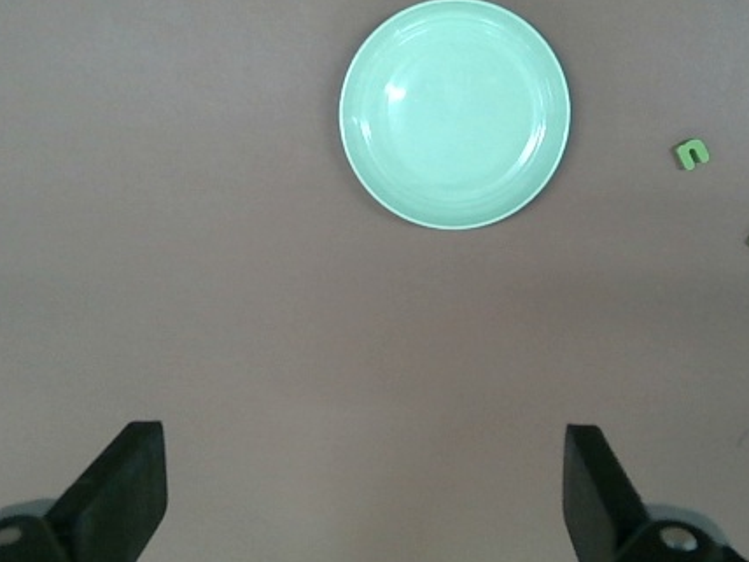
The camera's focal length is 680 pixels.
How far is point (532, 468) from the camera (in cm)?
65.6
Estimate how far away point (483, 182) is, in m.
0.614
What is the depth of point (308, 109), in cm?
61.9
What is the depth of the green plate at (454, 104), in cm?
59.1
